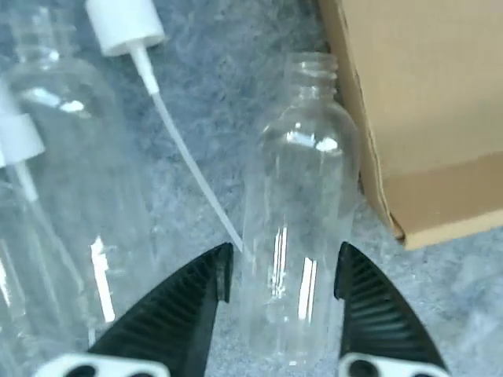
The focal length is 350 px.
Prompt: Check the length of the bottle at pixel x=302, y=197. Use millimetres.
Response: Approximately 150 mm

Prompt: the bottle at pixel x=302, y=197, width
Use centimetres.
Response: Approximately 5 cm

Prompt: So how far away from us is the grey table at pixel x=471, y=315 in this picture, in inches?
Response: Approximately 7 in

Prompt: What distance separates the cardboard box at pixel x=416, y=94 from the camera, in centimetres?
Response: Approximately 14 cm

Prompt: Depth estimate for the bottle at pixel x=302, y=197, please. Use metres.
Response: Approximately 0.16 m

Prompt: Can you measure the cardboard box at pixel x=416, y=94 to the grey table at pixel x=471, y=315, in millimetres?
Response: Approximately 113 mm

